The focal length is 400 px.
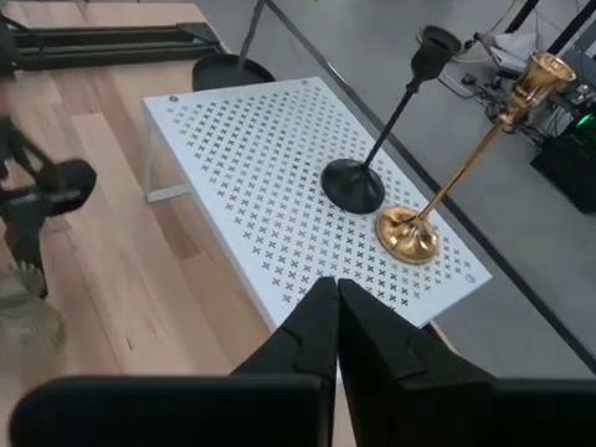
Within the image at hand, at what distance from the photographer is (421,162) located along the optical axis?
7.403ft

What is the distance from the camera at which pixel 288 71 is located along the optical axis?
242.2cm

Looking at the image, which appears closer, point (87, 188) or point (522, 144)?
point (87, 188)

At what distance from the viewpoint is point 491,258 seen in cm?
194.9

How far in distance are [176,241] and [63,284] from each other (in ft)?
0.426

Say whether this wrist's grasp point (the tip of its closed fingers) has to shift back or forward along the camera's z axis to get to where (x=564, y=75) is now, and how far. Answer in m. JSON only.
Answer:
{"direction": "forward", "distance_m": 0.142}

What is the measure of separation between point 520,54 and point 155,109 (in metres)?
3.495

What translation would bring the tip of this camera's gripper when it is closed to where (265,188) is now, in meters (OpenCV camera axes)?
(-0.042, -0.053, 0.274)

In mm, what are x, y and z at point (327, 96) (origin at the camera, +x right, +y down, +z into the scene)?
(36, -158, 503)

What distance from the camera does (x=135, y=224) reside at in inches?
19.55

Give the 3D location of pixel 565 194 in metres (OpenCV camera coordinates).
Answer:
(1.666, -0.182, 2.503)

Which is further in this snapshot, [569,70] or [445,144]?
[445,144]

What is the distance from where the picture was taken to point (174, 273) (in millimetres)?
473

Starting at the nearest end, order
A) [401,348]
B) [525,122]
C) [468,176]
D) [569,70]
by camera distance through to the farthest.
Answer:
1. [401,348]
2. [569,70]
3. [468,176]
4. [525,122]

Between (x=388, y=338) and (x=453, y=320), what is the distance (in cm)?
174.5

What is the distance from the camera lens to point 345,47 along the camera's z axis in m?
2.794

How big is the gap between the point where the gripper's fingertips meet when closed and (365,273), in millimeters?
254

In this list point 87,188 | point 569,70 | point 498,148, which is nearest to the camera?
point 569,70

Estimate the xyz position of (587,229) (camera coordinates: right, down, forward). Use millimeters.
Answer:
(1709, 33, 2365)

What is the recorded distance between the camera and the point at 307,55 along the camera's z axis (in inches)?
102.25

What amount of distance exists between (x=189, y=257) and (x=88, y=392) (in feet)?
1.548

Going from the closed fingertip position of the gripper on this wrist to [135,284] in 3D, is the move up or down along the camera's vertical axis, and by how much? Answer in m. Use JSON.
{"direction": "down", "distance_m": 0.049}

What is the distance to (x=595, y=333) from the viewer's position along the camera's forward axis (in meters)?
1.866

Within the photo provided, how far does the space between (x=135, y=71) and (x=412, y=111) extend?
219.3 centimetres

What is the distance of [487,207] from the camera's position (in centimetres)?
218.0

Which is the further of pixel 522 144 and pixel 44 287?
pixel 522 144

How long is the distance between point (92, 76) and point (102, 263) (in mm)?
339
